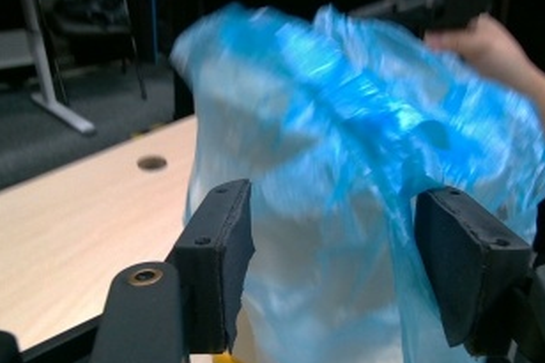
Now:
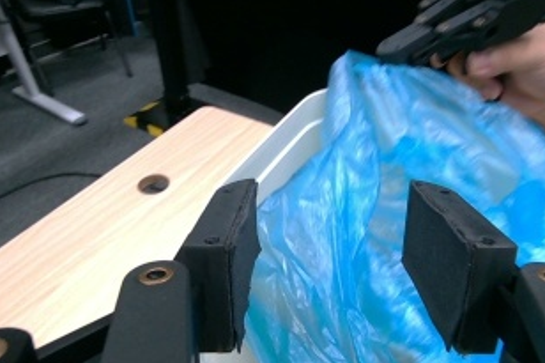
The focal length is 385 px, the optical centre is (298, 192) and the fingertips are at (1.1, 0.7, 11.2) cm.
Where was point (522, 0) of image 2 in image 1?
out of view
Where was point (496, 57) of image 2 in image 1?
[446, 40]
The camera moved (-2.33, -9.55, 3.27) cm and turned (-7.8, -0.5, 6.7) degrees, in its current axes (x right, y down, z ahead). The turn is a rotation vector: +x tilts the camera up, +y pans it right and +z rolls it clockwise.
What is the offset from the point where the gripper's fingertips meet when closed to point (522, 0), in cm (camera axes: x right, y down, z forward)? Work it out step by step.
In image 1: out of view, so can't triangulate
Estimated depth ≈ 24.8 cm
Right of the camera ≈ 14.6 cm
Down from the camera ≈ -12.5 cm
Offset = (right, down, depth) - fingertips = (14.6, -12.5, 24.8) - (1.1, 0.7, 11.2) = (13.5, -13.2, 13.6) cm
Is that point where the fingertips would close? no
